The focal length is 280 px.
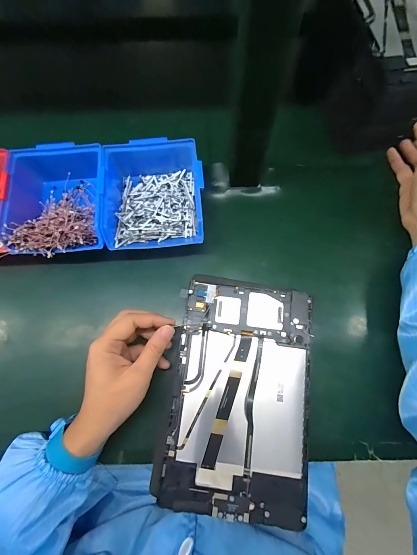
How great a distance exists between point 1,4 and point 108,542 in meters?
1.313

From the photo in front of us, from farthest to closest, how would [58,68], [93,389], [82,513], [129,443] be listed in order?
[58,68], [82,513], [129,443], [93,389]

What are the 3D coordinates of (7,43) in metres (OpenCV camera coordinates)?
(-0.635, -0.743, 0.885)

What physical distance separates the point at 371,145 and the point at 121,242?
38.2 centimetres

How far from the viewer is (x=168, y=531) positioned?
0.996 feet

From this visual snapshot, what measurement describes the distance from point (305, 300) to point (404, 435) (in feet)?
0.606

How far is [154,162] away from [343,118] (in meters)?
0.282

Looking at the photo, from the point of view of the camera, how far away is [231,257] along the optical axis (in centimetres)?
39.1

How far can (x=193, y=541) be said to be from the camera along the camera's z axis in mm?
276

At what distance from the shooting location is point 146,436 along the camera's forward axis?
1.080ft

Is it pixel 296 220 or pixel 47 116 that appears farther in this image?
pixel 47 116

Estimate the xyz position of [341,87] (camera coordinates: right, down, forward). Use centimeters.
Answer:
(19.2, -27.5, 40.3)

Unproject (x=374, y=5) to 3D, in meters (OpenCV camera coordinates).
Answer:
(0.222, -0.366, 0.375)

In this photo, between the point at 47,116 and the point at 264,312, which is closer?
the point at 264,312

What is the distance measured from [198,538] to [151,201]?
0.395 metres

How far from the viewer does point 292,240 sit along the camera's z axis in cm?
38.7

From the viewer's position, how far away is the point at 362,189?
408 millimetres

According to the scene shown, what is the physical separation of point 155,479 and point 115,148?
1.278 feet

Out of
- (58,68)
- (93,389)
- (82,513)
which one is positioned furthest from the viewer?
(58,68)

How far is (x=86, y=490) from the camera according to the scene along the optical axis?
0.295 meters

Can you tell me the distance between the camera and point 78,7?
948mm

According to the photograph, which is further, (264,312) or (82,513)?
(82,513)

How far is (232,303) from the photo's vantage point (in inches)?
13.49
